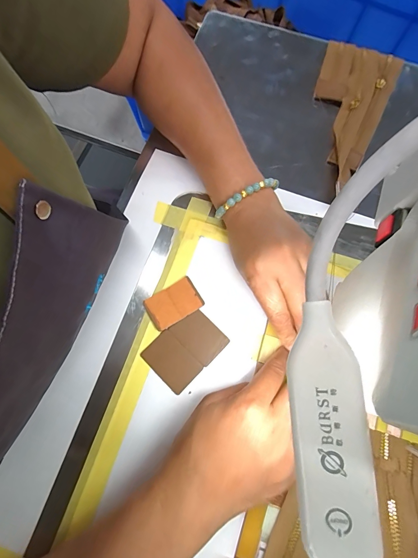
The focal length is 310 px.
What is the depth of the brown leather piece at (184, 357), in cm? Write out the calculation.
Edge pixels: (157, 375), (211, 321)
True span: about 7.2 cm
Apparent span = sqrt((211 - 157)^2 + (375 - 321)^2) = 76 px
Distance = focal length * true span / apparent span = 310 * 7.2 / 76 = 29.4 cm
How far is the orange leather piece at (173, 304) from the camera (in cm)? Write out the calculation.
Edge pixels: (149, 318), (196, 289)
True span: about 5.3 cm
Apparent span = sqrt((196 - 149)^2 + (318 - 289)^2) = 55 px
Distance = focal length * true span / apparent span = 310 * 5.3 / 55 = 29.9 cm
